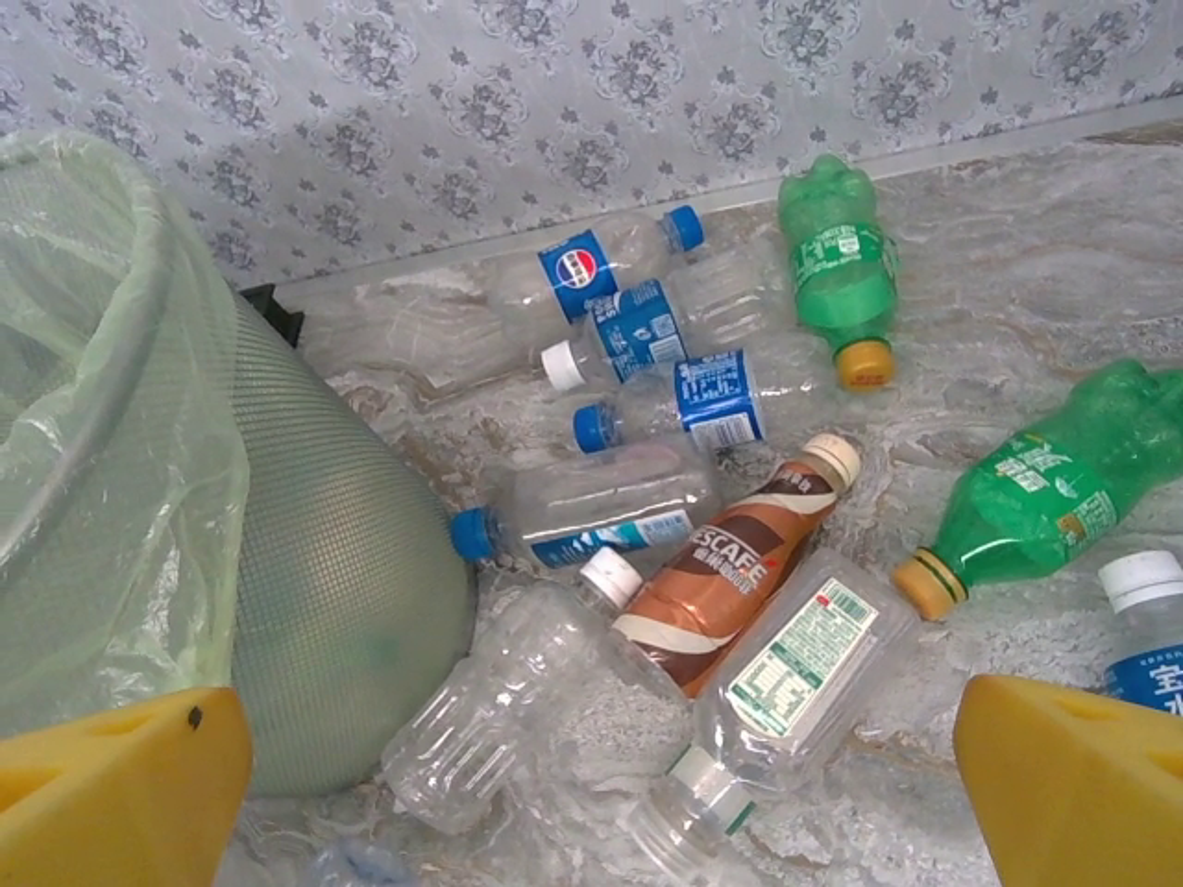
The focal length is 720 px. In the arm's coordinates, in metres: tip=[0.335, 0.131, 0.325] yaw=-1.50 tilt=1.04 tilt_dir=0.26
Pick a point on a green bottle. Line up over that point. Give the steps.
Green bottle: pixel (1069, 475)
Spot straight below the gripper: (809, 846)
Gap right in the image ≈ 0.145 m
Gap up in the image ≈ 0.139 m
Image right, in the arm's axes = (cos(yaw), sin(yaw)) = (cos(-1.50), sin(-1.50)) = (0.071, -0.997)
Image up, in the arm's axes = (-sin(yaw), cos(yaw)) = (0.997, 0.071)
Move = gap right × image right + gap up × image up = 0.145 × (0.071, -0.997) + 0.139 × (0.997, 0.071) = (0.149, -0.135) m
Goal = tip + move = (0.335, 0.131) + (0.149, -0.135) = (0.484, -0.004) m
Length of the move = √(0.149² + (-0.135)²) = 0.201 m
Already lined up (within 0.02 m)? 0.201 ≥ 0.02, so no
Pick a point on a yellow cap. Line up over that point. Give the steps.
Yellow cap: pixel (930, 586)
Spot straight below the gripper: (809, 846)
Gap right in the image ≈ 0.077 m
Gap up in the image ≈ 0.103 m
Image right, in the arm's axes = (cos(yaw), sin(yaw)) = (cos(-1.50), sin(-1.50)) = (0.071, -0.997)
Image up, in the arm's axes = (-sin(yaw), cos(yaw)) = (0.997, 0.071)
Move = gap right × image right + gap up × image up = 0.077 × (0.071, -0.997) + 0.103 × (0.997, 0.071) = (0.108, -0.069) m
Goal = tip + move = (0.335, 0.131) + (0.108, -0.069) = (0.443, 0.062) m
Length of the move = √(0.108² + (-0.069)²) = 0.128 m
Already lined up (within 0.02 m)? 0.128 ≥ 0.02, so no
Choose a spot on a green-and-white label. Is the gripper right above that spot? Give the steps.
Green-and-white label: pixel (773, 692)
Spot straight below the gripper: (809, 846)
Gap right in the image ≈ -0.001 m
Gap up in the image ≈ 0.058 m
Image right, in the arm's axes = (cos(yaw), sin(yaw)) = (cos(-1.50), sin(-1.50)) = (0.071, -0.997)
Image up, in the arm's axes = (-sin(yaw), cos(yaw)) = (0.997, 0.071)
Move = gap right × image right + gap up × image up = -0.001 × (0.071, -0.997) + 0.058 × (0.997, 0.071) = (0.058, 0.005) m
Goal = tip + move = (0.335, 0.131) + (0.058, 0.005) = (0.393, 0.136) m
Length of the move = √(0.058² + 0.005²) = 0.058 m
Lined up (within 0.02 m)? 0.058 ≥ 0.02, so no
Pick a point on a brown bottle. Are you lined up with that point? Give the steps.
Brown bottle: pixel (692, 610)
Spot straight below the gripper: (809, 846)
Gap right in the image ≈ -0.033 m
Gap up in the image ≈ 0.099 m
Image right, in the arm's axes = (cos(yaw), sin(yaw)) = (cos(-1.50), sin(-1.50)) = (0.071, -0.997)
Image up, in the arm's axes = (-sin(yaw), cos(yaw)) = (0.997, 0.071)
Move = gap right × image right + gap up × image up = -0.033 × (0.071, -0.997) + 0.099 × (0.997, 0.071) = (0.096, 0.040) m
Goal = tip + move = (0.335, 0.131) + (0.096, 0.040) = (0.431, 0.171) m
Length of the move = √(0.096² + 0.040²) = 0.104 m
Lined up (within 0.02 m)? 0.104 ≥ 0.02, so no
